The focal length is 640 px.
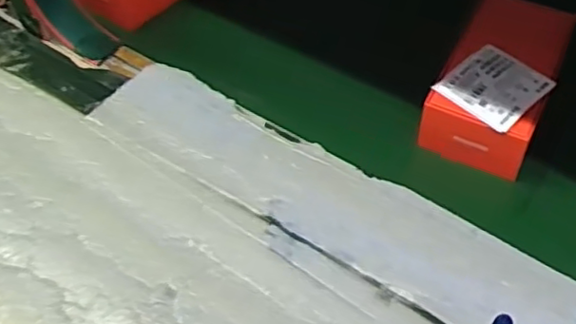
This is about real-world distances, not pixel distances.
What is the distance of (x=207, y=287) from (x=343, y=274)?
0.102m

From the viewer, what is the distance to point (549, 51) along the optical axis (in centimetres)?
56.7

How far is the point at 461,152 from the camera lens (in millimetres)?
544

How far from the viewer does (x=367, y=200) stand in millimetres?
528

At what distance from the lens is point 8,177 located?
21.85 inches

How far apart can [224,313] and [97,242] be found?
0.119 meters

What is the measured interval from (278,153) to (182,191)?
0.088m

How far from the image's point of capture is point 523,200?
21.37 inches

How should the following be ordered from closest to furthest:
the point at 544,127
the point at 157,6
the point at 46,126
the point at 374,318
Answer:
the point at 374,318
the point at 46,126
the point at 157,6
the point at 544,127

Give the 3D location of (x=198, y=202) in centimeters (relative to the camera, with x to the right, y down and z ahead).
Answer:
(-7.4, 3.3, 53.9)

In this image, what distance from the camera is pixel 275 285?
19.13 inches

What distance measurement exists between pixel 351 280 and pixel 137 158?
222 millimetres

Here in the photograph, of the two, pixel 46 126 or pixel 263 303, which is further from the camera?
pixel 46 126

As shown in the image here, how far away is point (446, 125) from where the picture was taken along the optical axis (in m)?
0.539

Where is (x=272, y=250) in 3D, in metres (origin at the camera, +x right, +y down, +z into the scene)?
(-0.012, 0.069, 0.506)

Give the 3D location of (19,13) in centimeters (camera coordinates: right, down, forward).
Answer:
(-28.1, -15.6, 68.4)

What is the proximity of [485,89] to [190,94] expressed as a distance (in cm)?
27.1

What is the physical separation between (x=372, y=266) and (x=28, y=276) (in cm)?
25.8

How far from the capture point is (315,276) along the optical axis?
48.9 centimetres

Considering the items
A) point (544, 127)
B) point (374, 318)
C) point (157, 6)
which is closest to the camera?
point (374, 318)

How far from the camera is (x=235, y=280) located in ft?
1.617

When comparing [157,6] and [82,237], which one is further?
[157,6]

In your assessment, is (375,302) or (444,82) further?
(444,82)
